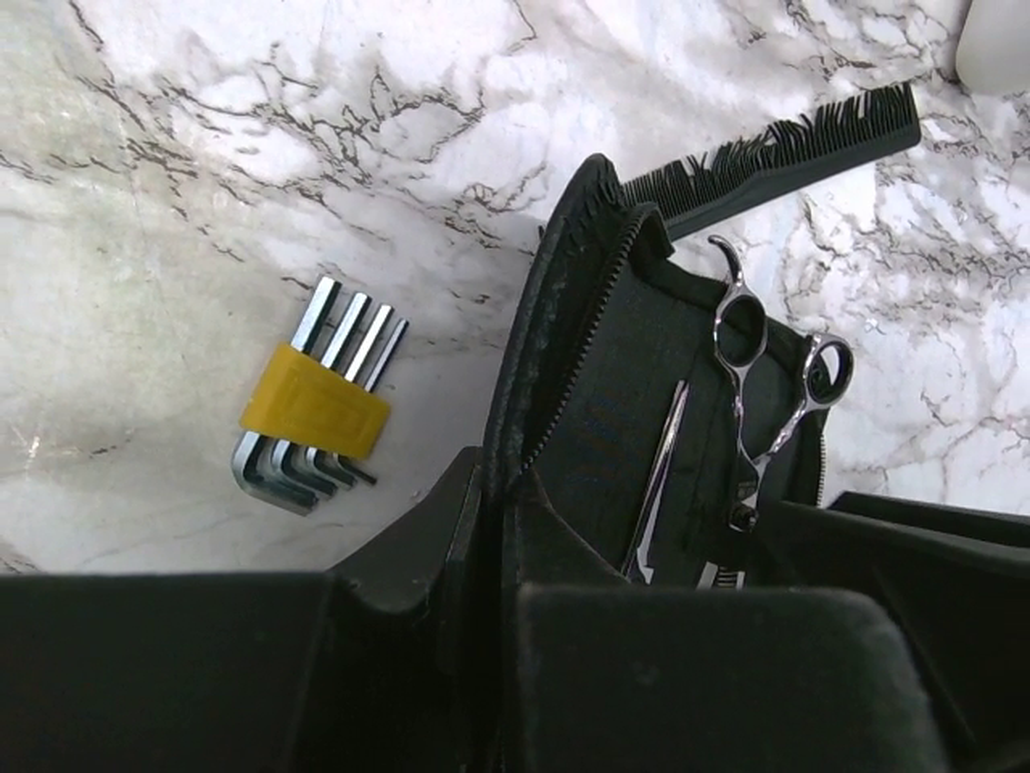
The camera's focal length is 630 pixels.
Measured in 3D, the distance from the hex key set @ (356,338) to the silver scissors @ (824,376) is 172 millimetres.
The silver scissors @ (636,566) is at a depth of 212 millimetres.
